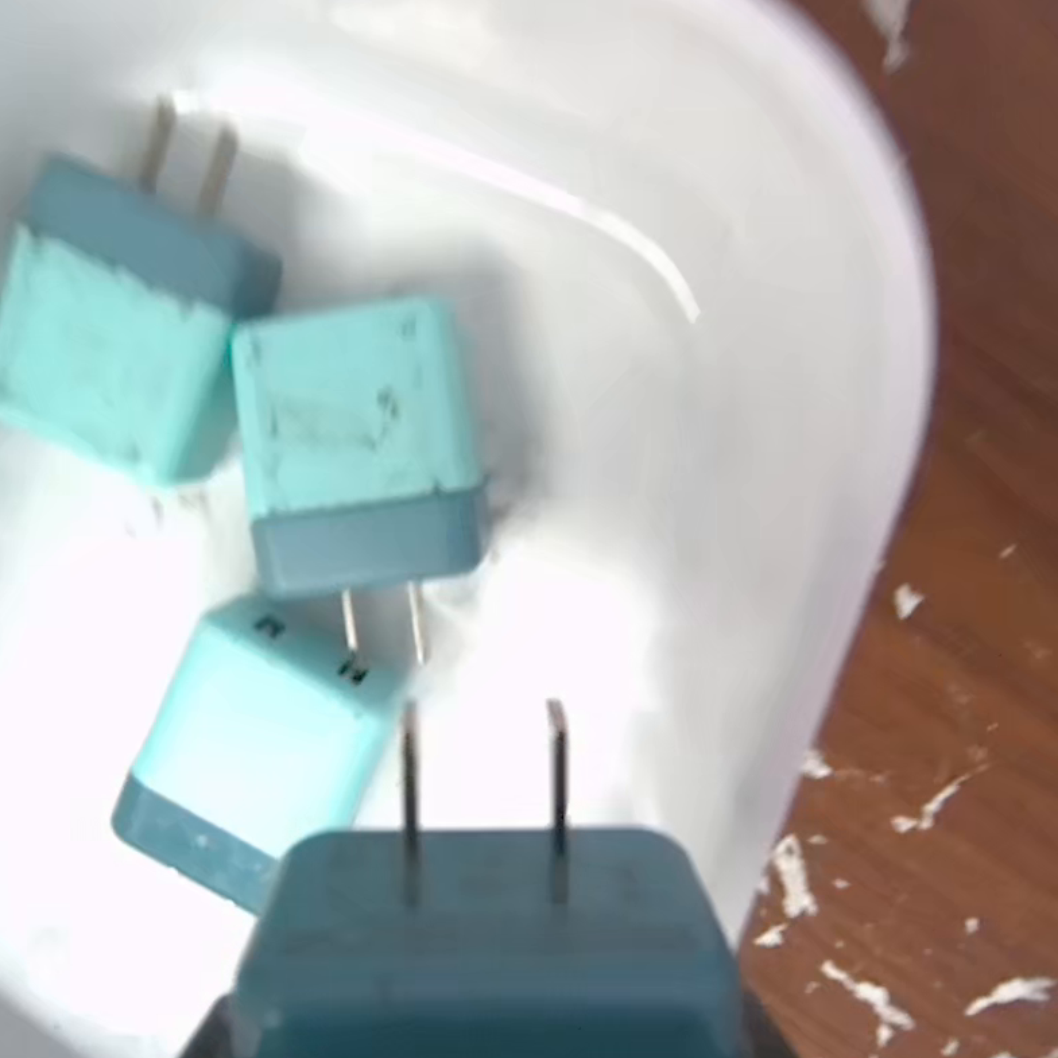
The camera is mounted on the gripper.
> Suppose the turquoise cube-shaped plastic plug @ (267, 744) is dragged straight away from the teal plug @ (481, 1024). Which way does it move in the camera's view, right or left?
left
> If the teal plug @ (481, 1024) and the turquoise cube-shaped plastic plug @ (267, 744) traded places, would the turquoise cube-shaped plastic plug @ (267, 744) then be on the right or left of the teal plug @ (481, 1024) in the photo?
right
